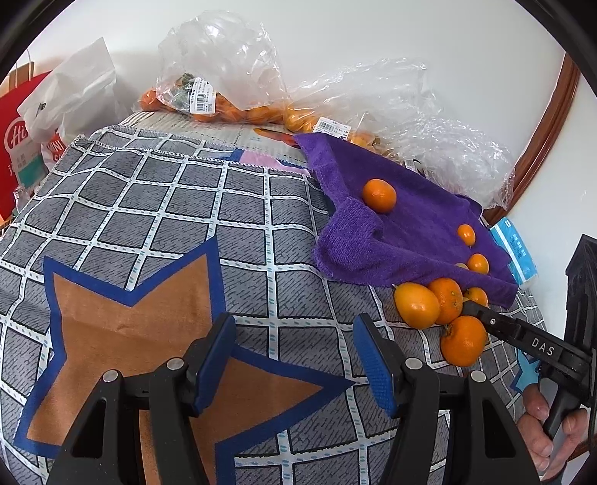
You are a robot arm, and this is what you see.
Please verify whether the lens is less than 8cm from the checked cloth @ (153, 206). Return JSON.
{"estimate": false}
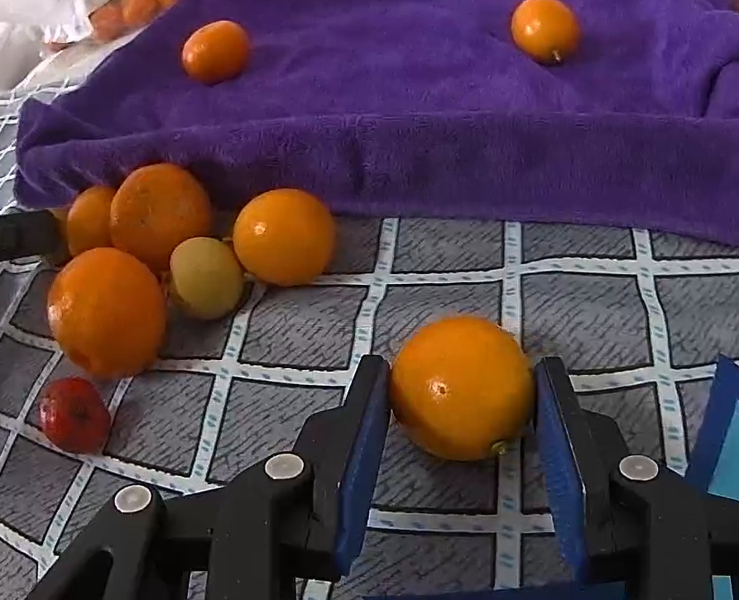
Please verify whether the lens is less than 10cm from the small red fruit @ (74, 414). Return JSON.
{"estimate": false}
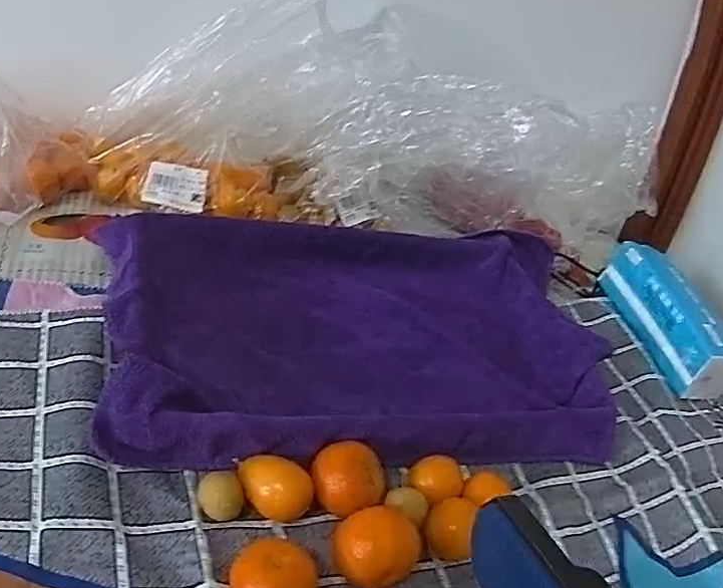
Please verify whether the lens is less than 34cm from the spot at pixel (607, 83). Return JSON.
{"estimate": false}
